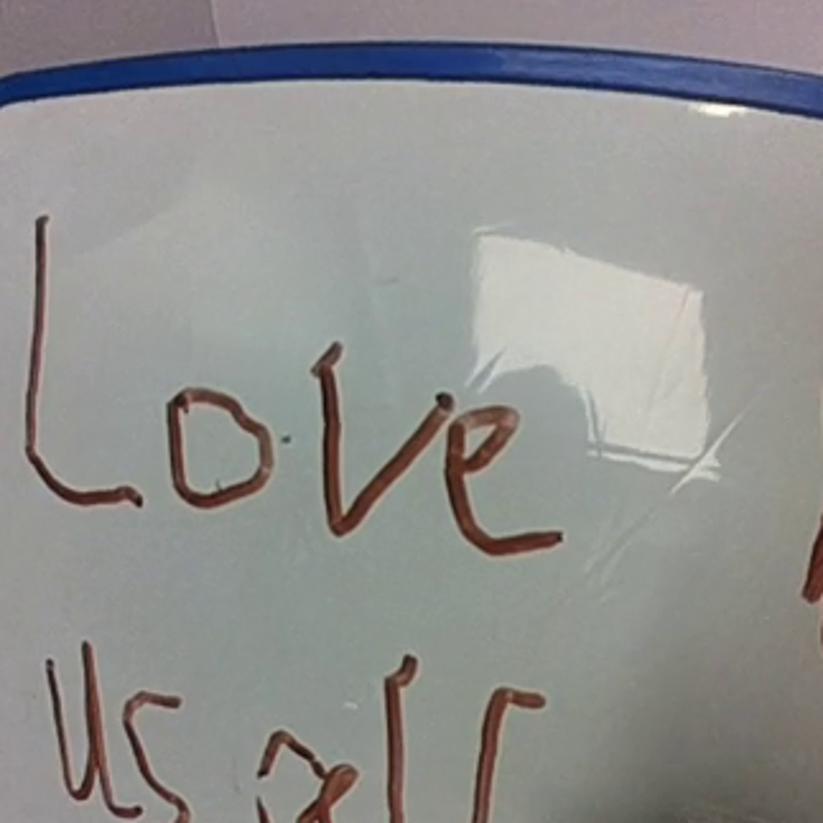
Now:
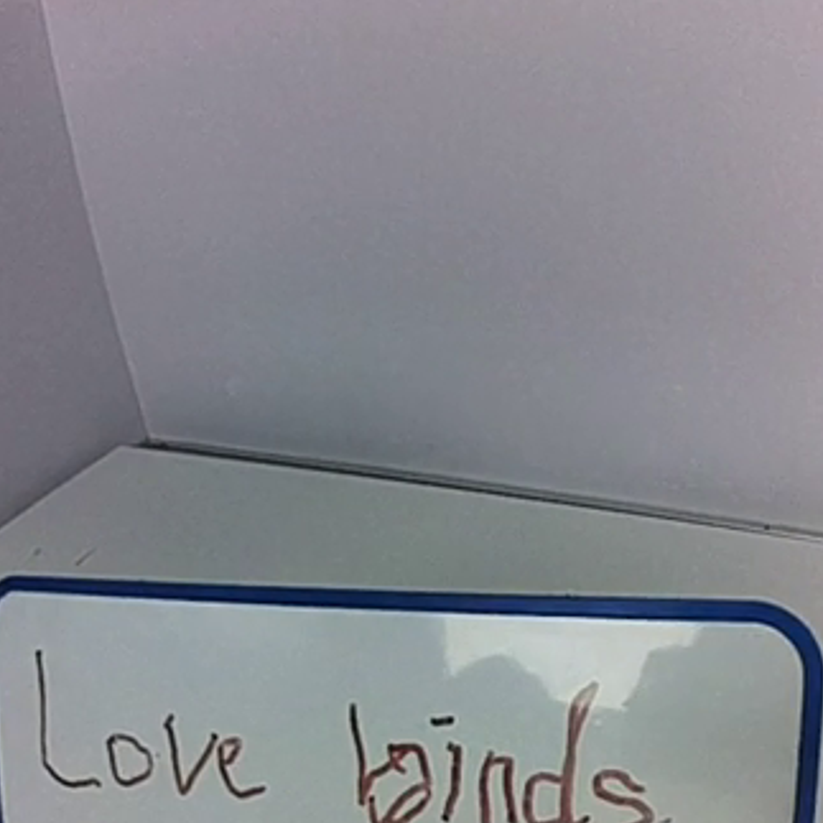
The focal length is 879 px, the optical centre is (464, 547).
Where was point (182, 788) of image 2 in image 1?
[338, 519]
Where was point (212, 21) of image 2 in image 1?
out of view
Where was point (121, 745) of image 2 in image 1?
[199, 415]
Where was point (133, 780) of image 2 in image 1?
[220, 495]
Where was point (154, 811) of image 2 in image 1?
[259, 566]
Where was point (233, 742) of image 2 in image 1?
[489, 411]
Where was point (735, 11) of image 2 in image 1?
out of view
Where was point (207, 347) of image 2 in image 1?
[316, 2]
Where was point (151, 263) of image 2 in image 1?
out of view
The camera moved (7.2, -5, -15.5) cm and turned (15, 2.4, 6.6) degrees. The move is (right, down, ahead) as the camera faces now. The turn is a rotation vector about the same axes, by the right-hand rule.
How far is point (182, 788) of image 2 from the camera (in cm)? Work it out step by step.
In image 1: (338, 519)
Lens distortion: too large to triangulate
Depth ≈ 27.7 cm
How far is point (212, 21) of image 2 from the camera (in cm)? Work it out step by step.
In image 1: out of view, so can't triangulate
Depth ≈ 64.9 cm
